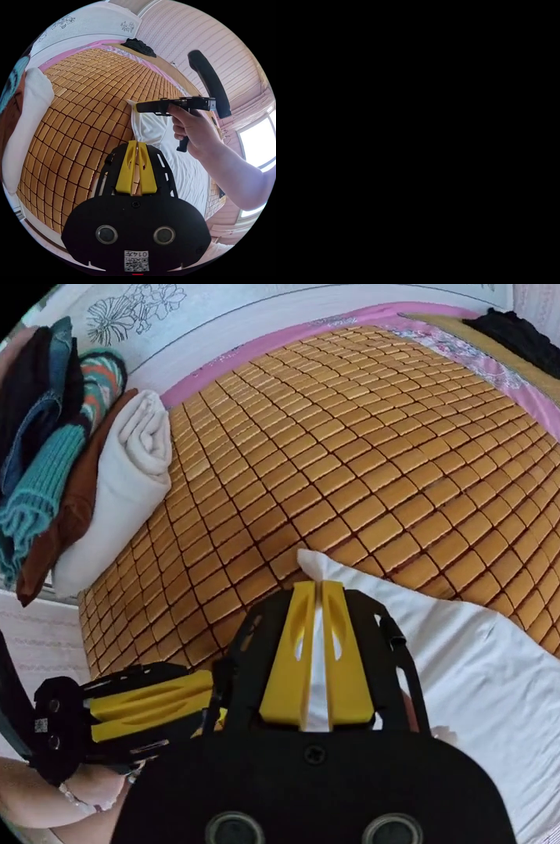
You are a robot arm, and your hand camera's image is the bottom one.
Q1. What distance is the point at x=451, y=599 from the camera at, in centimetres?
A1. 13.3 cm

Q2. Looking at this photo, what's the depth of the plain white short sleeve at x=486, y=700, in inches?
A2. 3.8 in

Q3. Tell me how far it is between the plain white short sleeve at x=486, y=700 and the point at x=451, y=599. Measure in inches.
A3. 3.5 in

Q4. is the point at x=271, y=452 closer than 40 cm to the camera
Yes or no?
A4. yes

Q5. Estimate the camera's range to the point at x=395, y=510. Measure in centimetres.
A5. 16.8 cm

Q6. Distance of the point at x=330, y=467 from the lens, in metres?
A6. 0.199 m

